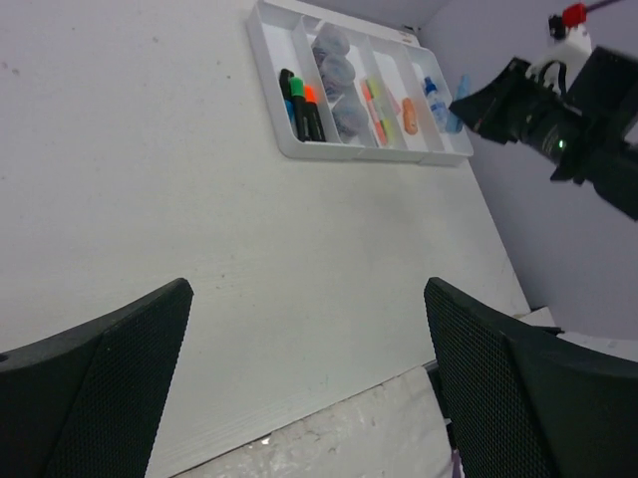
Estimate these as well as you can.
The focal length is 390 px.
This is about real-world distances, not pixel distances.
The direct distance between the point at (223, 386) and the point at (114, 17) works out to 49.7 cm.
distance from the point at (461, 24) to the point at (33, 68) is roughly 84.9 cm
Measured from the camera, the point at (200, 191) is 49.1 cm away.
The point at (200, 191) lies at a distance from the point at (110, 32) of about 24.4 cm.
Looking through the camera, the point at (114, 17) is about 51.2 cm away.
Relative to the camera, the point at (461, 24) is deeper than the point at (110, 32) by 39.1 cm.
From the lens, the point at (223, 386) is about 42.5 cm away.
